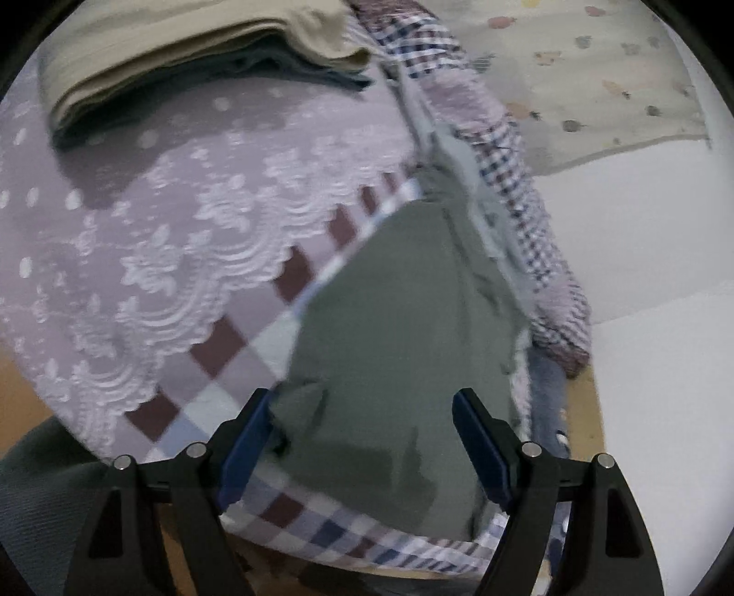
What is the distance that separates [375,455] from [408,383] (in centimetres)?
5.4

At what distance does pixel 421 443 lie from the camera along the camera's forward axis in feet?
0.644

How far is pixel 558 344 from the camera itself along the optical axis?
1.082 meters

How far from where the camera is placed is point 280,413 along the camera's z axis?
0.398 feet

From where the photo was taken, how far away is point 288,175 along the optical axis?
0.428 ft

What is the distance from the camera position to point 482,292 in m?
0.425

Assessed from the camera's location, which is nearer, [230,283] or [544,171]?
[230,283]

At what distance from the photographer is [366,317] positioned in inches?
6.55

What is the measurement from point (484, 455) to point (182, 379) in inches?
4.82

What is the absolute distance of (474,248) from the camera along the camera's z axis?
17.31 inches

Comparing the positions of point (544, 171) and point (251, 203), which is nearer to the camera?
point (251, 203)

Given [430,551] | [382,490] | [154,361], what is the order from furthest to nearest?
[430,551]
[382,490]
[154,361]

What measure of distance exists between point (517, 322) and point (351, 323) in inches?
22.61

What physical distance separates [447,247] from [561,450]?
1036mm

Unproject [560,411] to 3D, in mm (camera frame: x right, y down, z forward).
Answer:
(874, 412, 967)

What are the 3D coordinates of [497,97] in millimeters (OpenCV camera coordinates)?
(613, -990, 863)

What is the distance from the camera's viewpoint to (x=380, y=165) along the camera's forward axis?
211mm
